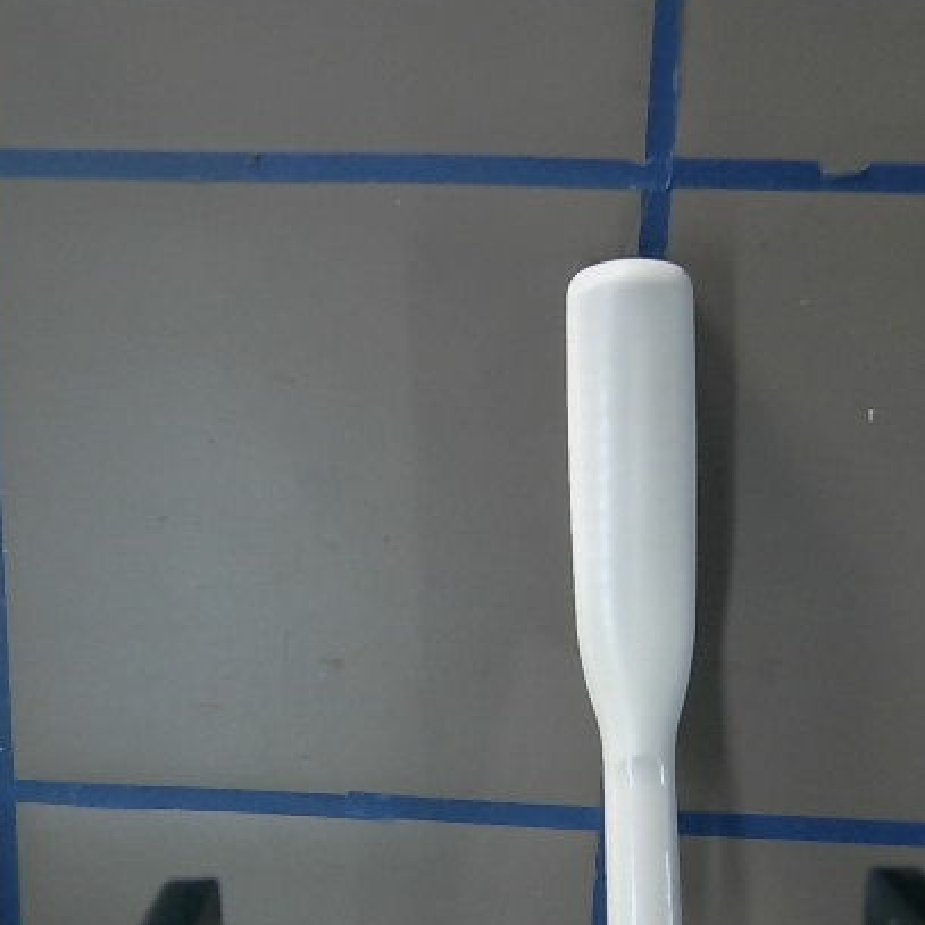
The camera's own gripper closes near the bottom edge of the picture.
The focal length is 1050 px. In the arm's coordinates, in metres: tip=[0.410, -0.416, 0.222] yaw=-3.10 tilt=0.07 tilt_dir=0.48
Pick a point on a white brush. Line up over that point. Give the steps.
White brush: pixel (628, 310)
Where the gripper would land: (533, 596)
Offset right in the image ≈ 0.028 m
Offset up in the image ≈ 0.100 m
Image right, in the arm's axes = (cos(yaw), sin(yaw)) = (cos(-3.10), sin(-3.10)) = (-0.999, -0.042)
Image up, in the arm's axes = (-sin(yaw), cos(yaw)) = (0.042, -0.999)
Move = offset right * image right + offset up * image up = 0.028 * (-0.999, -0.042) + 0.100 * (0.042, -0.999) = (-0.024, -0.101) m
Target = tip + move = (0.410, -0.416) + (-0.024, -0.101) = (0.386, -0.517) m
Distance to move = sqrt((-0.024)^2 + (-0.101)^2) = 0.104 m
Lined up to begin with (within 0.02 m)? 0.104 >= 0.02, so no
